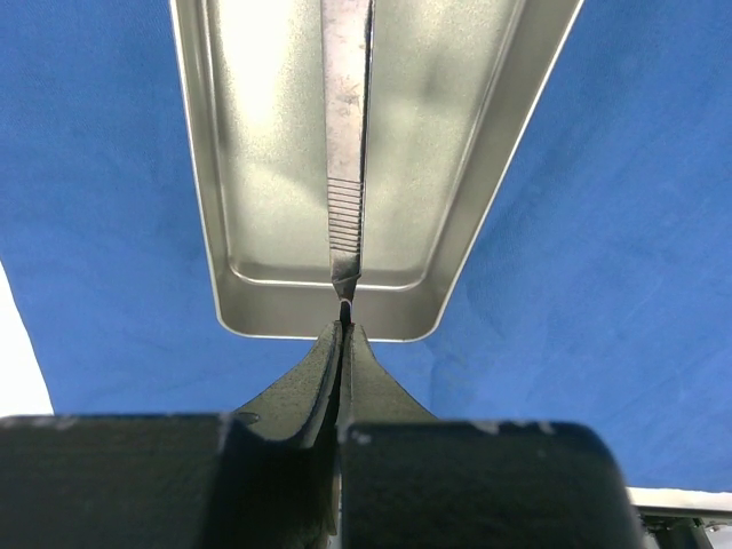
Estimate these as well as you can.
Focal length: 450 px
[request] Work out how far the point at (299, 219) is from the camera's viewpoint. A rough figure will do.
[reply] 178 mm, roughly.
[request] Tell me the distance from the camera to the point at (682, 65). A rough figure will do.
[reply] I'd estimate 140 mm.
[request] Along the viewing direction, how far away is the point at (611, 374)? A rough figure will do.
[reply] 286 mm or so.
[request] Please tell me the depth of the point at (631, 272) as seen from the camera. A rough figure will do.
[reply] Depth: 212 mm.
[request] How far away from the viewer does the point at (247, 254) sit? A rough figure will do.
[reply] That's 190 mm.
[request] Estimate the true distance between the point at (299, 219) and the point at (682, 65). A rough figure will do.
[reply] 138 mm
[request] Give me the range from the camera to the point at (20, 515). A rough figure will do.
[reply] About 29 mm.
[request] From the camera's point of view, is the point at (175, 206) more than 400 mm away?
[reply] No.
